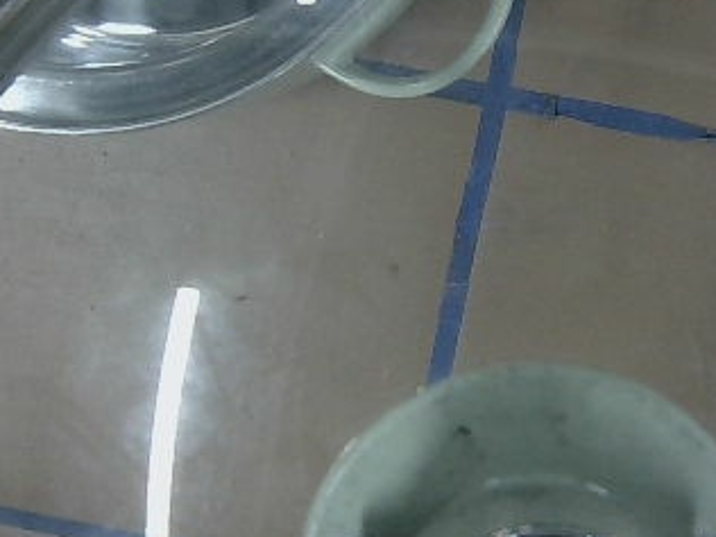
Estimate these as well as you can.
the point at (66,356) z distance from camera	19.5 inches
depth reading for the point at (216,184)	18.3 inches
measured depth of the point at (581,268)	17.9 inches
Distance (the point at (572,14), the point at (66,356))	10.7 inches
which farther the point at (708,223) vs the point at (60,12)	the point at (708,223)
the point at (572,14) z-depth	16.8 inches
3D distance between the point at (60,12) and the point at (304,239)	11.2 inches
